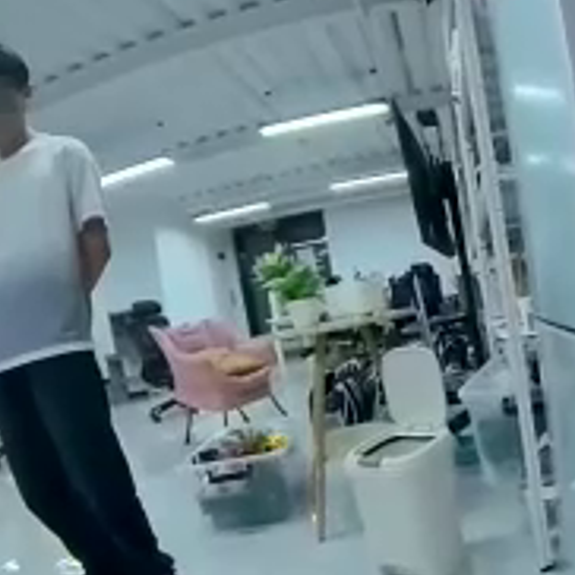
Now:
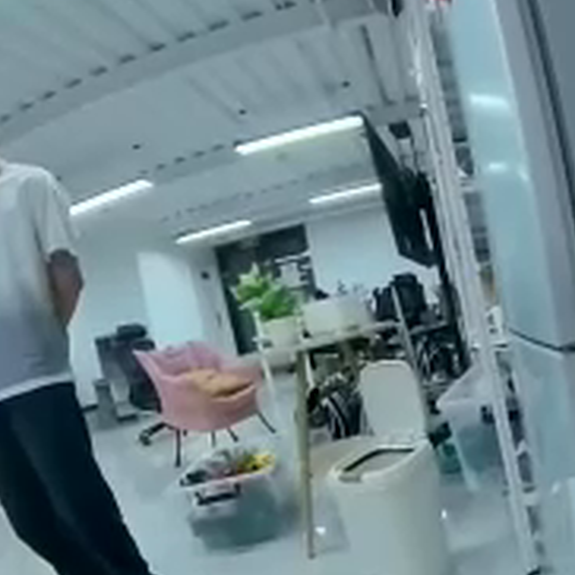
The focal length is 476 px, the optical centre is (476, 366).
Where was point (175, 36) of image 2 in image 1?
[205, 13]
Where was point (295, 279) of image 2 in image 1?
[312, 264]
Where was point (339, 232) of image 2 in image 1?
[357, 219]
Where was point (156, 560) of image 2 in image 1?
[165, 537]
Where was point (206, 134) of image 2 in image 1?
[231, 114]
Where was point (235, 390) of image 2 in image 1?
[248, 370]
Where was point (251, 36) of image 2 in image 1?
[281, 17]
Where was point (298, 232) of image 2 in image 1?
[316, 217]
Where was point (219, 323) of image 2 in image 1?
[233, 304]
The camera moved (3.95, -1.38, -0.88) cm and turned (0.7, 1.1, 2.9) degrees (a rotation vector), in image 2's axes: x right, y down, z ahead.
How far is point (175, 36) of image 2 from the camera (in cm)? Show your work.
Match in image 1: (205, 13)
Lens distortion: too large to triangulate
Estimated depth ≈ 253.4 cm
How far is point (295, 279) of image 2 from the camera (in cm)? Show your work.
Match in image 1: (312, 264)
Lens distortion: too large to triangulate
Estimated depth ≈ 436.1 cm
